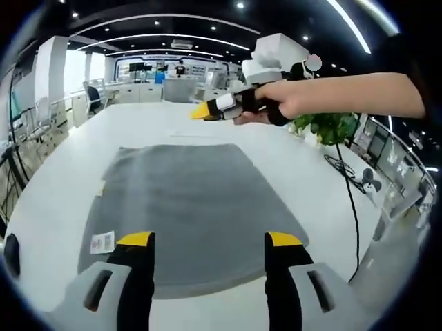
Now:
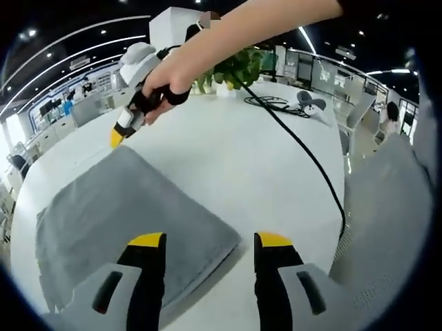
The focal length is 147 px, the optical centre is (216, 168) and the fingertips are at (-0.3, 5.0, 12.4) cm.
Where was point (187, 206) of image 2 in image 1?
[282, 211]
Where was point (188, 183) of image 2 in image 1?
[281, 196]
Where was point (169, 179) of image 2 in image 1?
[271, 187]
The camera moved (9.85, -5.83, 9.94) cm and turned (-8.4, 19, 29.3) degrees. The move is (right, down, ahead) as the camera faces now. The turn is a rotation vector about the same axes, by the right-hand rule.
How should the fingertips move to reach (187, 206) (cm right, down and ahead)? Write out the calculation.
Match in image 1: (282, 211)
Lens distortion: too large to triangulate
Depth by eye ≈ 20.0 cm
Right of the camera ≈ -4.1 cm
Down from the camera ≈ 5.4 cm
Offset = (right, down, depth) − fingertips = (-4.1, 5.4, 20.0) − (-0.3, 5.0, 12.4) = (-3.8, 0.4, 7.6) cm
Between the fingers? no
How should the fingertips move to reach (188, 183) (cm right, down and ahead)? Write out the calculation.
Match in image 1: (281, 196)
Lens distortion: too large to triangulate
Depth by eye ≈ 23.6 cm
Right of the camera ≈ -4.5 cm
Down from the camera ≈ 2.6 cm
Offset = (right, down, depth) − fingertips = (-4.5, 2.6, 23.6) − (-0.3, 5.0, 12.4) = (-4.2, -2.4, 11.2) cm
Between the fingers? no
